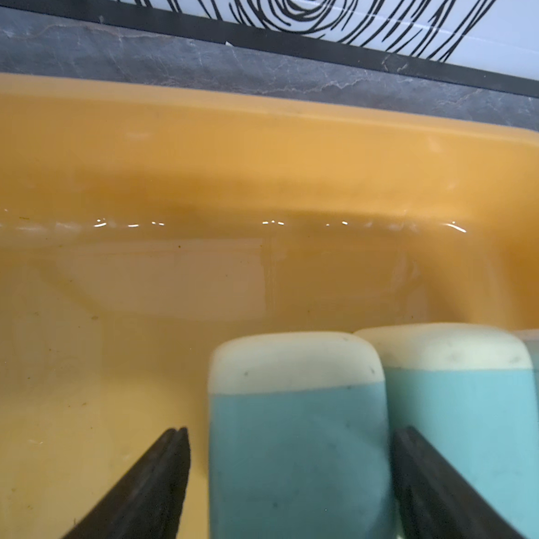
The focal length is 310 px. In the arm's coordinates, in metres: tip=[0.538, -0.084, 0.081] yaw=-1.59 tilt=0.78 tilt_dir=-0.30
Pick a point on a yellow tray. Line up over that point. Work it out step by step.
Yellow tray: at (87, 227)
Spot straight below the gripper: (289, 439)
Gap right in the image ≈ -0.088 m
Gap up in the image ≈ 0.083 m
Image right, in the arm's axes = (cos(yaw), sin(yaw)) = (cos(-1.59), sin(-1.59)) = (-0.019, -1.000)
Image up, in the arm's axes = (-sin(yaw), cos(yaw)) = (1.000, -0.019)
Move = gap right × image right + gap up × image up = -0.088 × (-0.019, -1.000) + 0.083 × (1.000, -0.019) = (0.085, 0.086) m
Target = tip + move = (0.538, -0.084) + (0.085, 0.086) = (0.623, 0.002) m
Length of the move = √(0.085² + 0.086²) = 0.121 m
Lined up before the move (within 0.02 m)? 0.121 ≥ 0.02, so no
